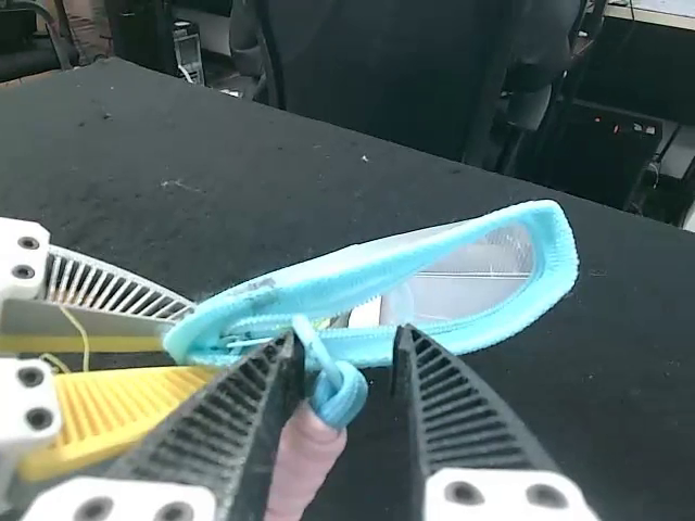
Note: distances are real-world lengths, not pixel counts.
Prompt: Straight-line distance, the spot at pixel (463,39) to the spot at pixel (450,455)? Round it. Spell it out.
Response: Sixty-two centimetres

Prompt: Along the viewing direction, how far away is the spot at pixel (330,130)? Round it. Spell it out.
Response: Fifty-one centimetres

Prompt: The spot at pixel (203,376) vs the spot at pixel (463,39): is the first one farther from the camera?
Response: No

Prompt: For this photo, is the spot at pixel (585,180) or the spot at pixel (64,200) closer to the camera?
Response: The spot at pixel (64,200)

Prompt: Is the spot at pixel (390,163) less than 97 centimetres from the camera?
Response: Yes

